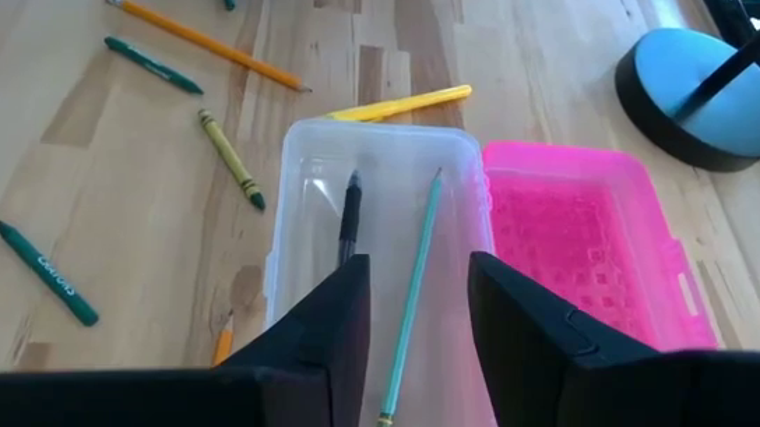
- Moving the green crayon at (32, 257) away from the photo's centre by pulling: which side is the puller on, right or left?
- left
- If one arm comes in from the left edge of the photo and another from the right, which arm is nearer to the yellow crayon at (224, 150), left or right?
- left
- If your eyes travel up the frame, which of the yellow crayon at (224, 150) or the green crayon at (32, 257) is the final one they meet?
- the yellow crayon
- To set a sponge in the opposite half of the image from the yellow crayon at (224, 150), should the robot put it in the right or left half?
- right
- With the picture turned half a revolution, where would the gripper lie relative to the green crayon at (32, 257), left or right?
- left
